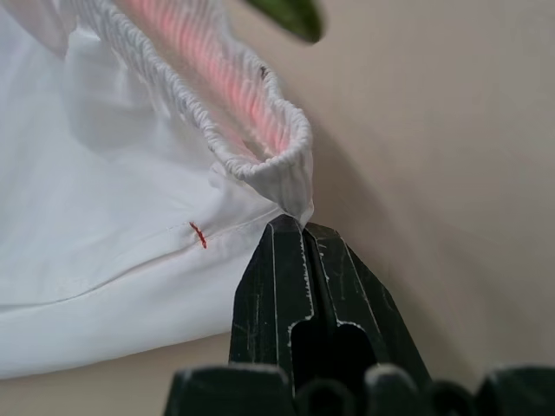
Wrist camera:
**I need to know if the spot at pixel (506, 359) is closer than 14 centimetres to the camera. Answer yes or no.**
yes

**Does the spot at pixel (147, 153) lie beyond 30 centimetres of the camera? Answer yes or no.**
no

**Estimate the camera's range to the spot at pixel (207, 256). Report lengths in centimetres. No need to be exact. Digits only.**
13

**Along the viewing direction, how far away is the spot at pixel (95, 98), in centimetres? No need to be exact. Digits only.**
18

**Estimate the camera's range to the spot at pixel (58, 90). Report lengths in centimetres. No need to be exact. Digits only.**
20

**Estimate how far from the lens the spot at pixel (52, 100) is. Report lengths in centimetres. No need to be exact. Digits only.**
20

